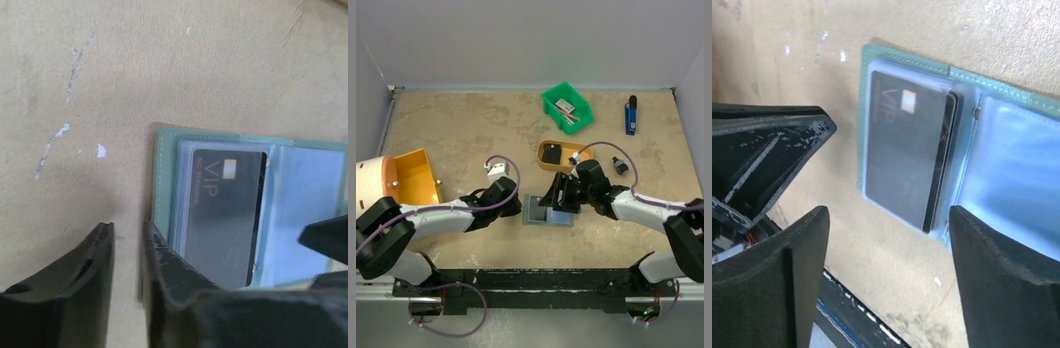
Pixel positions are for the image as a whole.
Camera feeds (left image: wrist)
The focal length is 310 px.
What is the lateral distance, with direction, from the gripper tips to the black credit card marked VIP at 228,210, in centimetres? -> Right: 5.6 centimetres
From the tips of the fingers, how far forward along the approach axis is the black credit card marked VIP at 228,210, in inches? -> 1.0 inches
